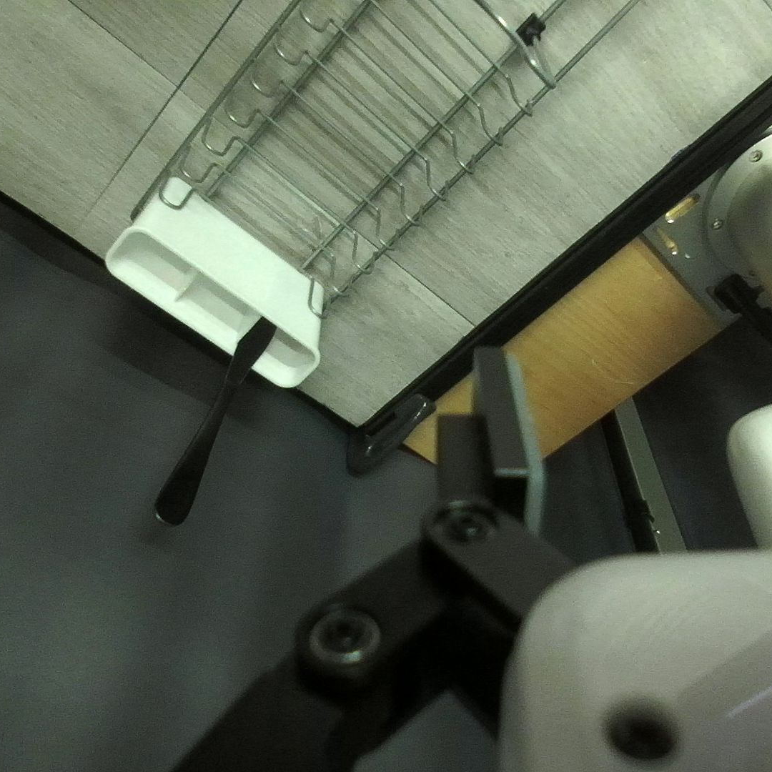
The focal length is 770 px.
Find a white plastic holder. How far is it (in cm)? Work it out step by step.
Pixel: (186, 256)
Edges: (136, 219), (319, 357)
Size in the image = √((319 − 136)² + (357 − 219)²) = 229 px
Actual size ≈ 15.4 cm
Depth = focal length × actual size / size in the image = 770 × 15.4 / 229 = 51.8 cm
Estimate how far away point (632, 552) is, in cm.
85.5
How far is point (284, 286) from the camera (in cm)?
57.9
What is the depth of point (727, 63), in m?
0.523
